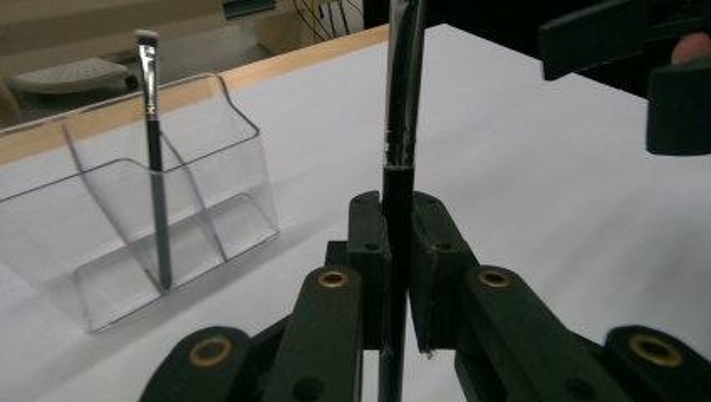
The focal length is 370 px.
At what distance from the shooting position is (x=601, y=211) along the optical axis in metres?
0.278

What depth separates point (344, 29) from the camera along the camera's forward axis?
71.09 inches

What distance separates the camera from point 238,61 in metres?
1.878

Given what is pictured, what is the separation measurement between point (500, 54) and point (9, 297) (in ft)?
1.808

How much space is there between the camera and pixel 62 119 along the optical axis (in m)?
0.189

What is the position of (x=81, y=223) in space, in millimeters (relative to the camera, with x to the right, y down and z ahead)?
(-126, 10, 166)

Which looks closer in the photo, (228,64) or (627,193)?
(627,193)

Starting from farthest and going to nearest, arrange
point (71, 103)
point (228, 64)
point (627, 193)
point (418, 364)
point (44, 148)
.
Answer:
point (228, 64) → point (71, 103) → point (44, 148) → point (627, 193) → point (418, 364)

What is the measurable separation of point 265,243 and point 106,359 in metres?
0.109

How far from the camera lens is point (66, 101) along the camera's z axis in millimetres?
1564

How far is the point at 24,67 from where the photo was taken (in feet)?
3.552

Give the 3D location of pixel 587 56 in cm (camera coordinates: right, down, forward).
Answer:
(10.1, -6.4, 15.8)

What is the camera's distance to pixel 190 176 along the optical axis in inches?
7.37

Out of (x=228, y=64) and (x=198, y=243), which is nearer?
(x=198, y=243)

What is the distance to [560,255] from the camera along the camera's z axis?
0.817ft

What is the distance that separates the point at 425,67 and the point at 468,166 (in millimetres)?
195

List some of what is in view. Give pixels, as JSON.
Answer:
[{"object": "makeup brush", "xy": [399, 126]}]

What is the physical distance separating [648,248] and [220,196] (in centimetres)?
28.7
